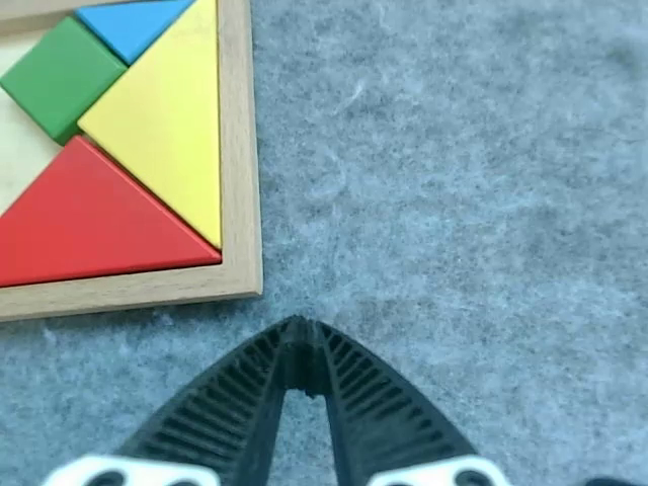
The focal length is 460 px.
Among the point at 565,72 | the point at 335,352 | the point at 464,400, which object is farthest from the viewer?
the point at 565,72

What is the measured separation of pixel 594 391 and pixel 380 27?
5.35 inches

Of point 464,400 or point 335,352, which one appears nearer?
point 335,352

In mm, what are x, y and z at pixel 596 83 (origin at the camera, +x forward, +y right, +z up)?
(152, 86, 53)

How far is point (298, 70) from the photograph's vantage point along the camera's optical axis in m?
0.160

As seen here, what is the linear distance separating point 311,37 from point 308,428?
0.429 feet

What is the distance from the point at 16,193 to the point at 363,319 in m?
0.123

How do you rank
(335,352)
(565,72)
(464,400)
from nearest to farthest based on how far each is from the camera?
(335,352), (464,400), (565,72)

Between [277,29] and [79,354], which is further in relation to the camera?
[277,29]

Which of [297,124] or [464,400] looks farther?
[297,124]

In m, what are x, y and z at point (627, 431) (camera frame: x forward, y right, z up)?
(0.128, 0.082, -0.053)

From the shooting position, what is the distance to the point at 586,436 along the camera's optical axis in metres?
0.128

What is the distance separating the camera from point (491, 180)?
146mm

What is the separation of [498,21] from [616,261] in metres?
0.090

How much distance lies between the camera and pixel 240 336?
140 millimetres

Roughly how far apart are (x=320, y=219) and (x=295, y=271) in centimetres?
1.9

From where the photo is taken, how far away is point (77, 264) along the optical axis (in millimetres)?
139

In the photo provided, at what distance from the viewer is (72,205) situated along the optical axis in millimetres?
143

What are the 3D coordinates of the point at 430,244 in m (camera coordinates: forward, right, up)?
(0.143, 0.030, 0.000)

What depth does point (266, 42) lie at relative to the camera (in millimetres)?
164

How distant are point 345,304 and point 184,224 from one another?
0.056 meters

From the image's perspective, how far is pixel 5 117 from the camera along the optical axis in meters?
0.160

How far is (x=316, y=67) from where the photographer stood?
160mm
